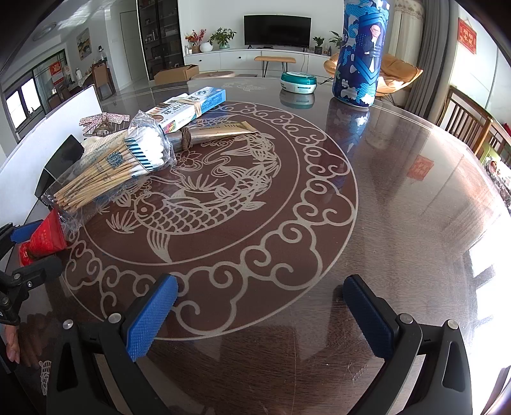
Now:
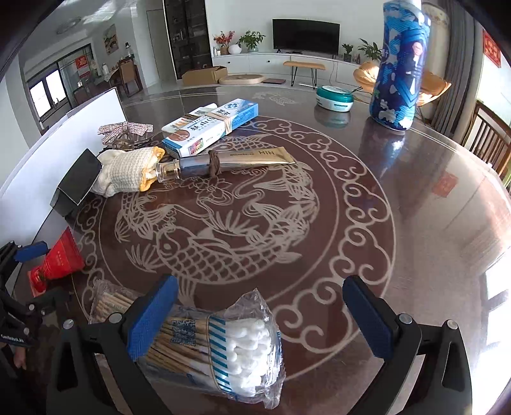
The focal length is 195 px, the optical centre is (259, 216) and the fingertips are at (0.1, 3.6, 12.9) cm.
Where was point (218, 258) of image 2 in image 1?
[190, 212]
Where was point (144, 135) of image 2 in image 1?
[122, 124]
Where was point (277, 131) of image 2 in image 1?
[243, 111]
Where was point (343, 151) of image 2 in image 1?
[304, 123]
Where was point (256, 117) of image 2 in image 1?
[224, 102]
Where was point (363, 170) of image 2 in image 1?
[323, 136]
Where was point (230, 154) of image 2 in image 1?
[199, 128]
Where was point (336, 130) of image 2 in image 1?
[301, 110]
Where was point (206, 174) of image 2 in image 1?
[179, 148]
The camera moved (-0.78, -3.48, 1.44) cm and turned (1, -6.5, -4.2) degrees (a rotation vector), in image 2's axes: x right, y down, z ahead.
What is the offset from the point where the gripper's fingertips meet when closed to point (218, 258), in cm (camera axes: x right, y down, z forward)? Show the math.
In image 1: (190, 212)
Lens distortion: small
Without the rotation = (190, 212) rotated by (-1, 6.5, 4.2) degrees = (214, 211)
Shift in y = 211 - 258 = -47 px
Pixels from centre = 211 - 216 = -5 px
Depth = (focal length · move down - pixels from centre · move ahead) / shift = (195 · (-3.48) - (-5) · 1.44) / (-47) = (-678.6 - (-7.2)) / (-47) = -671.4 / (-47) = 14.3 cm
Right of the camera ≈ -3.1 cm
Down from the camera ≈ 3.2 cm
Offset = (right, down, depth) - fingertips = (-3.1, 3.2, 14.3) - (0.1, 3.6, 12.9) = (-3.2, -0.4, 1.4) cm
Between the fingers? maybe
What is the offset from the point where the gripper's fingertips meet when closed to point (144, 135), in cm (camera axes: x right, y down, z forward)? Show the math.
In image 1: (122, 124)
Lens distortion: too large to triangulate
Depth ≈ 22.6 cm
Right of the camera ≈ -16.5 cm
Down from the camera ≈ -11.6 cm
Offset = (right, down, depth) - fingertips = (-16.5, -11.6, 22.6) - (0.1, 3.6, 12.9) = (-16.6, -15.2, 9.7) cm
Between the fingers? no
